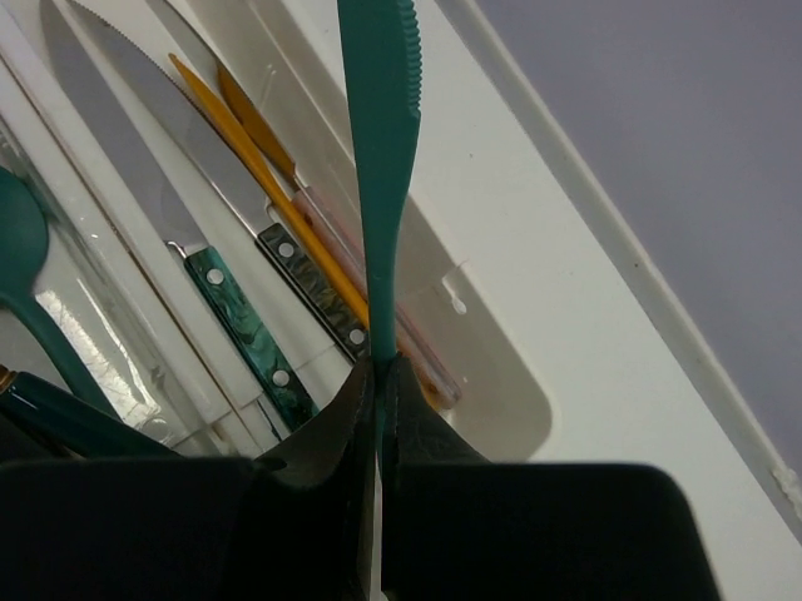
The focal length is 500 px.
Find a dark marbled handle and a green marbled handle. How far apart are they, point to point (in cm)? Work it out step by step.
Dark marbled handle: at (315, 294), depth ≈ 20.7 cm
Green marbled handle: at (244, 328), depth ≈ 18.7 cm
Offset in the image plane ≈ 2.7 cm
Depth offset = 20.7 − 18.7 = 2.0 cm
Straight-line distance = √(offset in the image plane² + depth offset²) = √(2.7² + 2.0²) = 3.4 cm
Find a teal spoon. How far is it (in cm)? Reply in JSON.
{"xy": [25, 251], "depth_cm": 16.4}
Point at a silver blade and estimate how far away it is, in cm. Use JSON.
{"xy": [132, 75], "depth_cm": 20.1}
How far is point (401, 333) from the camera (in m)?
0.218
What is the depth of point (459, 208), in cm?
26.9
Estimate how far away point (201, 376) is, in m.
0.130
